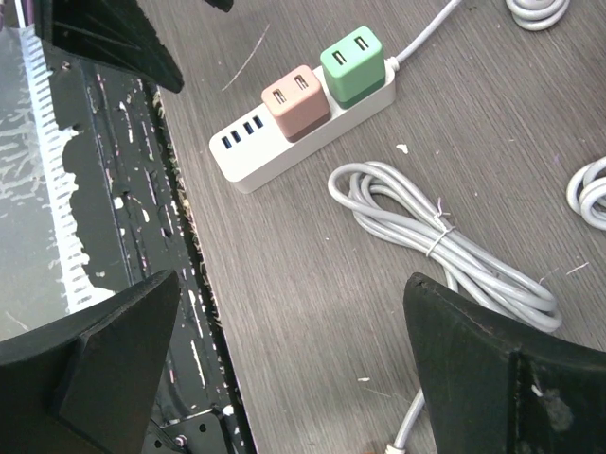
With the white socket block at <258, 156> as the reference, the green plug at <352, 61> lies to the right in the picture.
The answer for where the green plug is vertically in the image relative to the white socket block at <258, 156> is up.
